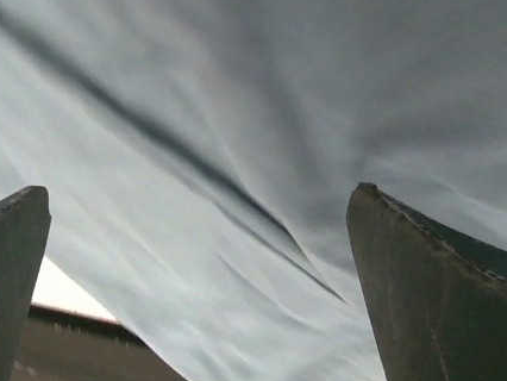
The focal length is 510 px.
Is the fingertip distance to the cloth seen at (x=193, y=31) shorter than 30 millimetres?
no
